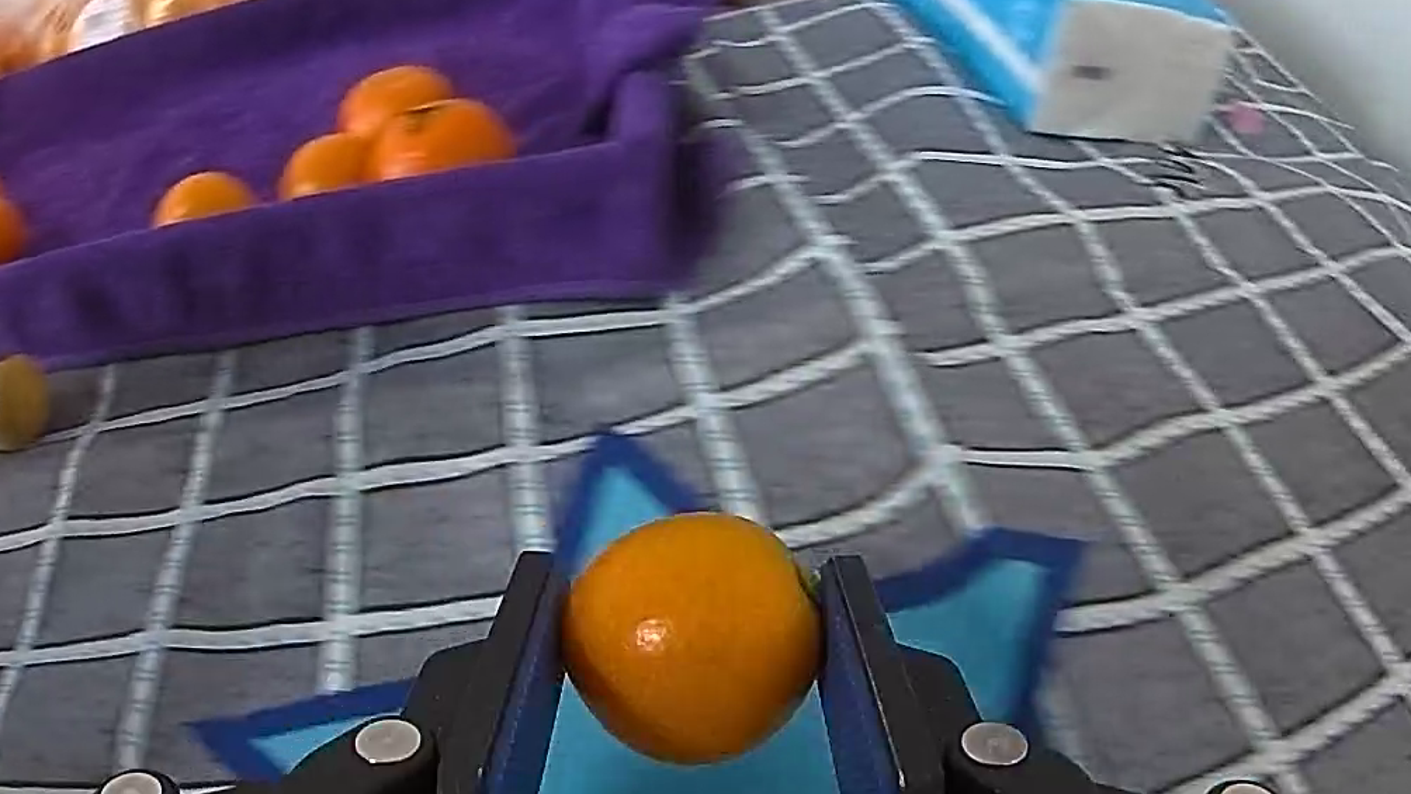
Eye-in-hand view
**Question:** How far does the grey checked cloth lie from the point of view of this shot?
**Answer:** 139 millimetres

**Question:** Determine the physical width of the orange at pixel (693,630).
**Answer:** 32 millimetres

